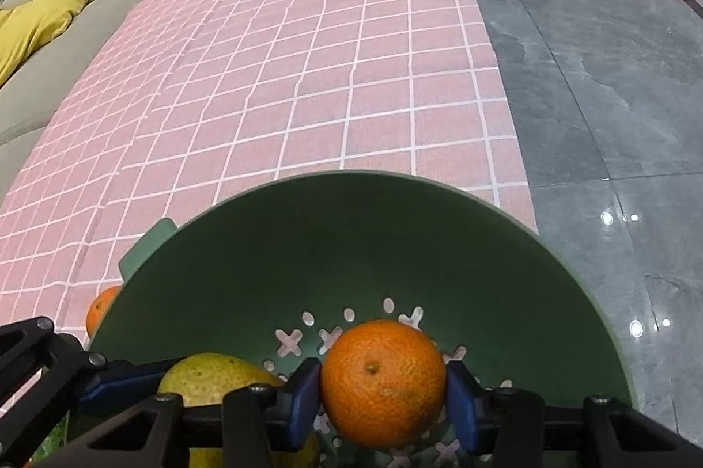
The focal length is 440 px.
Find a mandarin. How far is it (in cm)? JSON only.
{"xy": [383, 380], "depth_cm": 12.5}
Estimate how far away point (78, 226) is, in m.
0.32
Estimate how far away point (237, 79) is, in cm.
37.0
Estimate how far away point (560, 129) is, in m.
0.79
